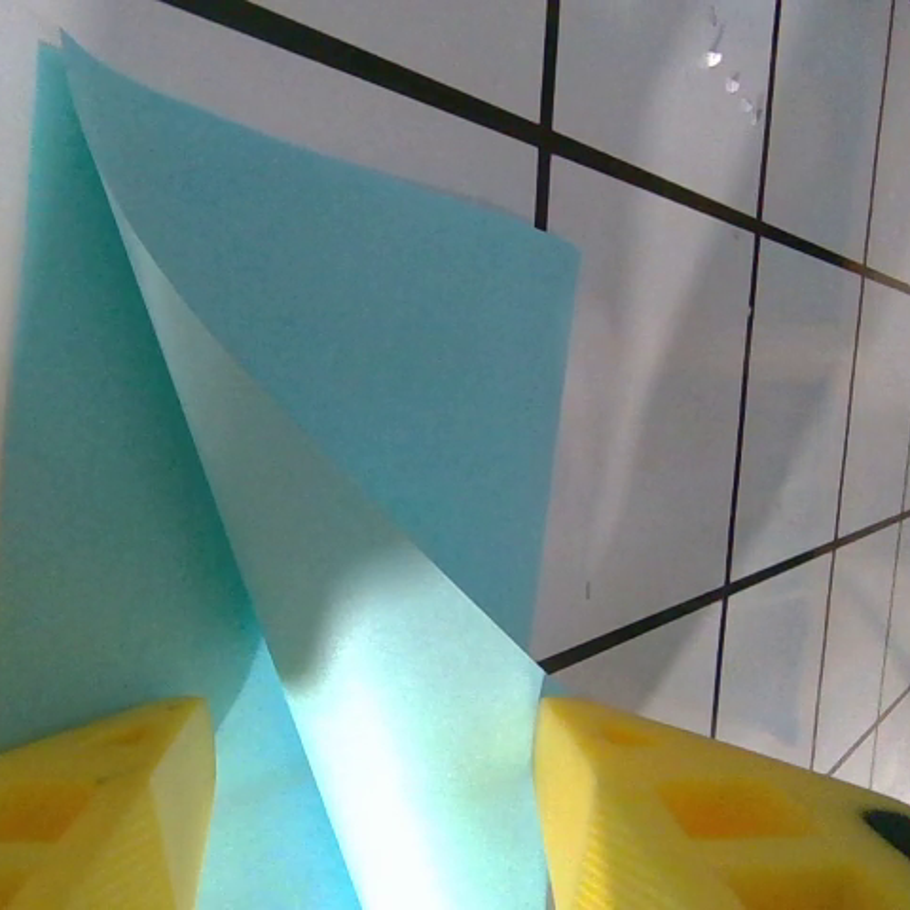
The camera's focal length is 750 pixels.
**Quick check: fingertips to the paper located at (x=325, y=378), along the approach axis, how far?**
0.030 m

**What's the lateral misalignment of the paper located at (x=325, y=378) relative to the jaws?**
left 0.006 m

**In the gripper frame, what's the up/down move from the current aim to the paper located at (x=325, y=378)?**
up 0.036 m

